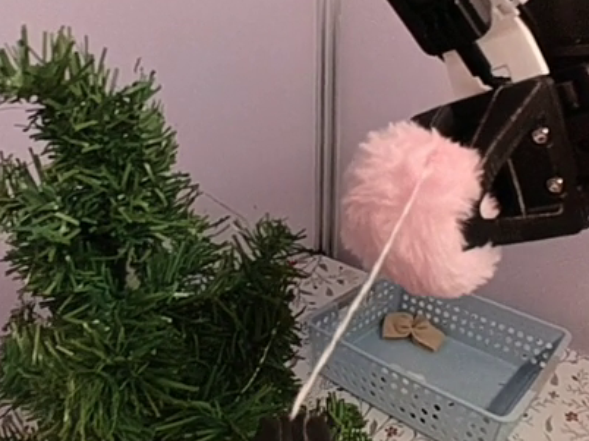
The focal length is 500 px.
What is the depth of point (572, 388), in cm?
56.3
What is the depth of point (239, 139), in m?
0.825
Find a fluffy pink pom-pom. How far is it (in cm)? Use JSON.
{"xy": [430, 262], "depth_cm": 14.5}
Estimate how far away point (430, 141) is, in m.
0.158
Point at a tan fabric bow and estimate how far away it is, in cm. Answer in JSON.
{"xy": [400, 325], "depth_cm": 70.7}
